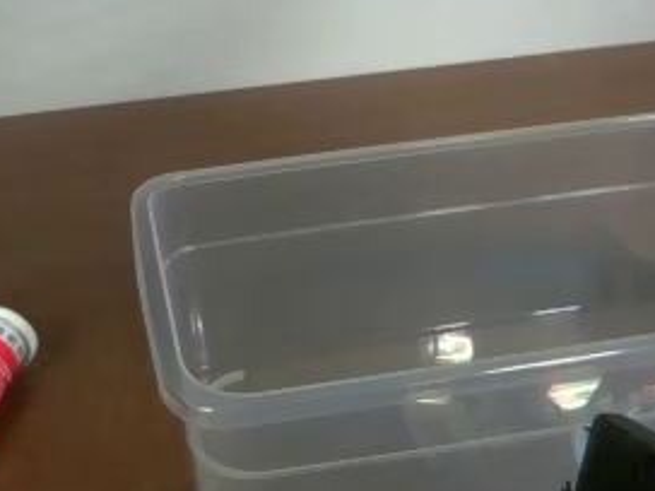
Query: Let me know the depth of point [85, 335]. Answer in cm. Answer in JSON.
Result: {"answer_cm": 37.6}
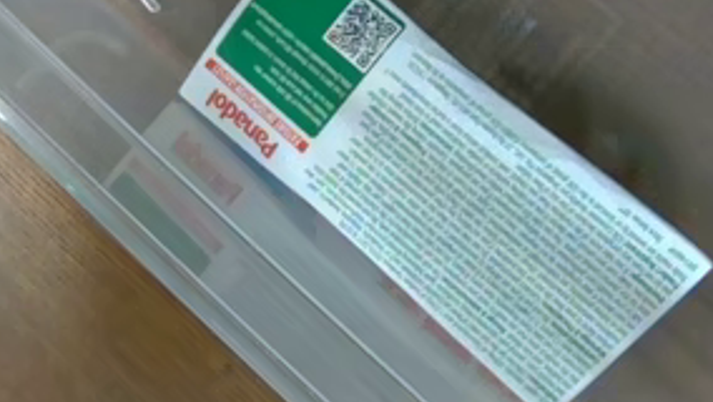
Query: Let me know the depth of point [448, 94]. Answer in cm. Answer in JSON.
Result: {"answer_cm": 19.2}
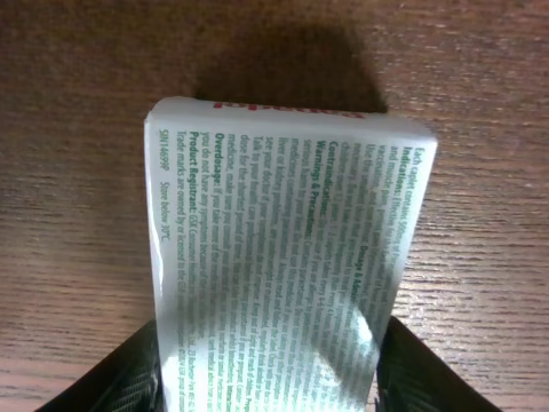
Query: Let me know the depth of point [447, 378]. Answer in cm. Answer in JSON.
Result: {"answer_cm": 6.6}
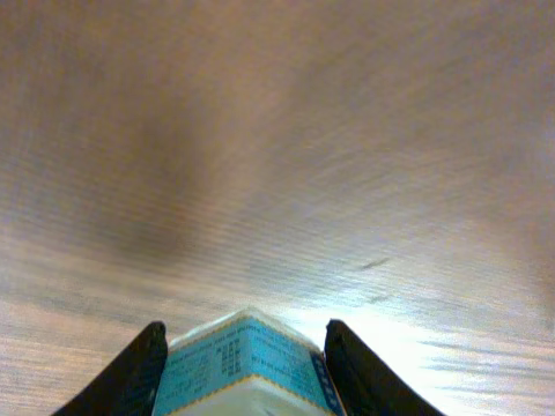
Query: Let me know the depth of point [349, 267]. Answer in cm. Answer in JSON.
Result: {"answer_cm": 14.6}
